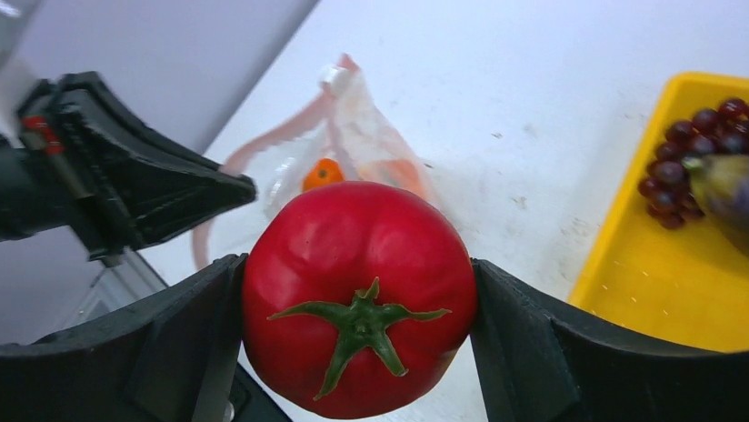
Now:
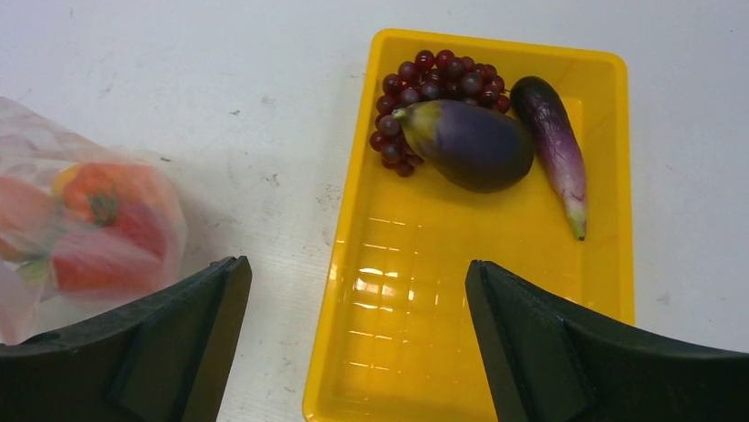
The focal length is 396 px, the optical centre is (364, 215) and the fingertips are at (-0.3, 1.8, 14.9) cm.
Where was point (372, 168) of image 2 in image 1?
[632, 213]
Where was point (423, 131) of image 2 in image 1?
[720, 186]
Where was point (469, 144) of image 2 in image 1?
out of view
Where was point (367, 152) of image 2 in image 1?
[633, 195]
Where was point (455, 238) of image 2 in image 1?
[722, 310]
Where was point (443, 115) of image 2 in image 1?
out of view
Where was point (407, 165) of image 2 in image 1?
[678, 217]
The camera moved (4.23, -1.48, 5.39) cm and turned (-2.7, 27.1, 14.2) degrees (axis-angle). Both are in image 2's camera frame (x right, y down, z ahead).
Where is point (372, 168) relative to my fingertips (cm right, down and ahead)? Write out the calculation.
Match in image 1: (632, 213)
Lens distortion: small, but the shift is too small to rely on once the turn is undone
Depth by eye ≈ 40.8 cm
Right of the camera = (x - centre x) · depth / focal length = (372 - 364) · 40.8 / 396 = 0.8 cm
Down from the camera = (y - centre y) · depth / focal length = (168 - 215) · 40.8 / 396 = -4.8 cm
From the fingertips = (right, down, depth) - fingertips = (0.8, -4.8, 40.8) - (-0.3, 1.8, 14.9) = (1.1, -6.6, 25.9) cm
Would the fingertips close on that exact spot? no
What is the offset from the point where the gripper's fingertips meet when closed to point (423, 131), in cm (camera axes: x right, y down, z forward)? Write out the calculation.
Match in image 1: (720, 186)
Lens distortion: small, but the shift is too small to rely on once the turn is undone
Depth by eye ≈ 31.1 cm
Right of the camera = (x - centre x) · depth / focal length = (423 - 364) · 31.1 / 396 = 4.6 cm
Down from the camera = (y - centre y) · depth / focal length = (131 - 215) · 31.1 / 396 = -6.6 cm
From the fingertips = (right, down, depth) - fingertips = (4.6, -6.6, 31.1) - (-0.3, 1.8, 14.9) = (4.9, -8.4, 16.2) cm
Would the fingertips close on that exact spot? no
